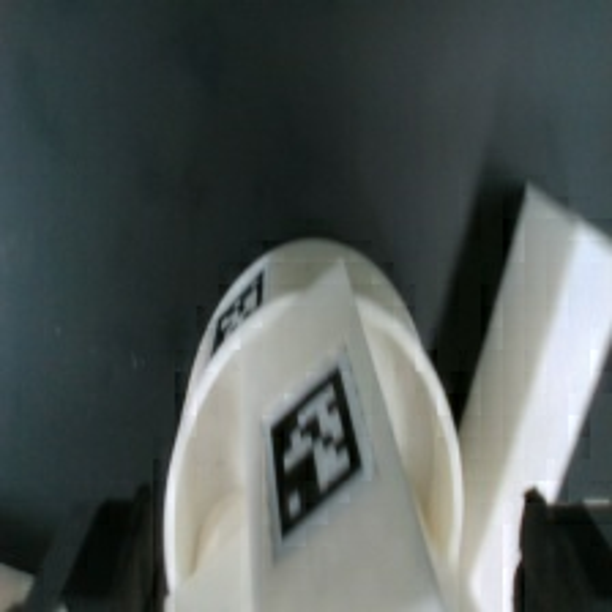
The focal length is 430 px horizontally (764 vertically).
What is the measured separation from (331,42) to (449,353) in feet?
0.265

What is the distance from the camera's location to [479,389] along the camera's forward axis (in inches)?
6.57

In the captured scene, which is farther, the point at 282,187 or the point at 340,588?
the point at 282,187

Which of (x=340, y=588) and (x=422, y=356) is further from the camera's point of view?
(x=422, y=356)

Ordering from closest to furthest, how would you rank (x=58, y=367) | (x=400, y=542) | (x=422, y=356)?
(x=400, y=542) → (x=422, y=356) → (x=58, y=367)

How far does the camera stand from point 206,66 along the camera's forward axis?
5.69 inches

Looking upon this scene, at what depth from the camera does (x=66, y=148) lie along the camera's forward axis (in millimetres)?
147

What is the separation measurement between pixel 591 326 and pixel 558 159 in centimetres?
4.0

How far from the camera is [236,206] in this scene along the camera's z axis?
0.154 metres

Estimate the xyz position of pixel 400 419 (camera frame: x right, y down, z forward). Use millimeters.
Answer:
(34, 25, 164)

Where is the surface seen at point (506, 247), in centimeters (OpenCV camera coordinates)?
(7.4, -1.1, 16.3)

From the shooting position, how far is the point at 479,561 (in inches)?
5.92

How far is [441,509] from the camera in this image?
0.510ft

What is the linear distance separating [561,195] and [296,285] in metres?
0.103

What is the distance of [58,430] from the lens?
16.6 centimetres

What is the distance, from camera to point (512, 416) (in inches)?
5.72

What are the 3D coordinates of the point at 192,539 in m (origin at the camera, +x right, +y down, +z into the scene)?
(-0.042, 0.048, 0.156)

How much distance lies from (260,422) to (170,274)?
6.3 cm

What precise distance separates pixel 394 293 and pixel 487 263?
0.037 meters

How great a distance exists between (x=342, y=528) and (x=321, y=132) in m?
0.087

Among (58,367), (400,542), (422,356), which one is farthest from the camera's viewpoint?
(58,367)

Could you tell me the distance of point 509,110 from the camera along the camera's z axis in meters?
0.153
